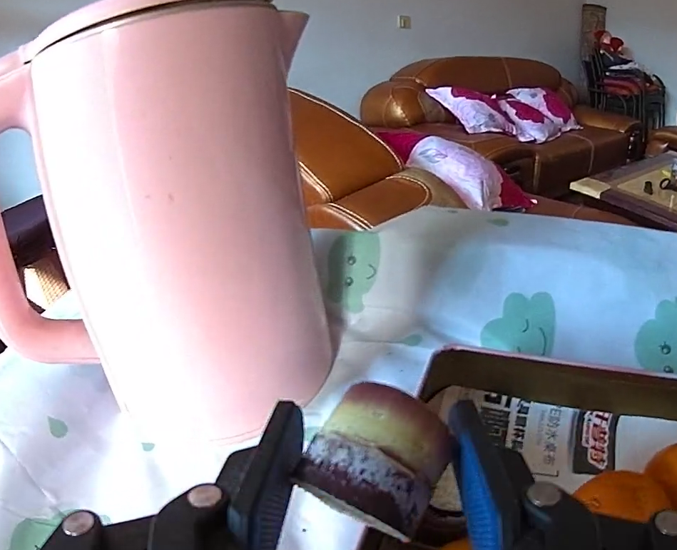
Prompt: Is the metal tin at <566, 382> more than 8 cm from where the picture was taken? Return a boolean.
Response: true

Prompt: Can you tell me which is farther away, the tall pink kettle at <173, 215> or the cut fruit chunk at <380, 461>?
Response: the tall pink kettle

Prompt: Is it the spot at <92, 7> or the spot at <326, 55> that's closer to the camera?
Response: the spot at <92, 7>

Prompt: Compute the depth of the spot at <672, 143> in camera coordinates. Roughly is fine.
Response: 249 cm

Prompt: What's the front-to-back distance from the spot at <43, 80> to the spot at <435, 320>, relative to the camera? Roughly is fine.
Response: 12 cm

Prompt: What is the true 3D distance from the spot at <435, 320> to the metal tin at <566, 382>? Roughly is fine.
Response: 9 cm

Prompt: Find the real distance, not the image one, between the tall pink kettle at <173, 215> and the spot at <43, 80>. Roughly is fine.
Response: 8 cm

